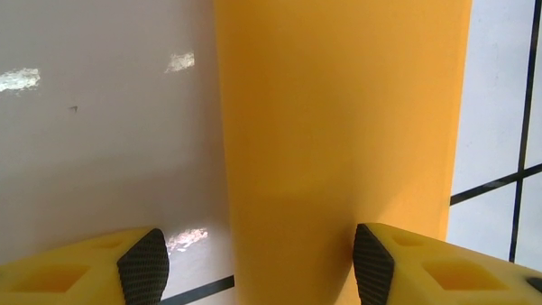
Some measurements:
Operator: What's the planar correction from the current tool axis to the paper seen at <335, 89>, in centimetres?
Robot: right by 1.9 centimetres, then up by 3.8 centimetres
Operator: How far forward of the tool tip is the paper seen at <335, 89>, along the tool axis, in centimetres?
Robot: 1.0 centimetres
